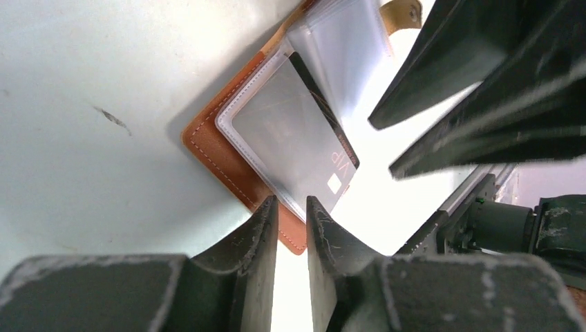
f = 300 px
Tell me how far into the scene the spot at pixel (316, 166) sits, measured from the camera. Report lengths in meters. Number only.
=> 0.166
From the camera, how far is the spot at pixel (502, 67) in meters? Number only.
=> 0.102
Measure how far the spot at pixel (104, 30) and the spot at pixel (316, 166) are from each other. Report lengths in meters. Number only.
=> 0.112
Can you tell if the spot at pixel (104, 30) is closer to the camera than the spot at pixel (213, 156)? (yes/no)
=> yes
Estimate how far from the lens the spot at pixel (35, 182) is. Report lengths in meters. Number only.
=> 0.095
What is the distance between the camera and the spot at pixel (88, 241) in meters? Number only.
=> 0.106
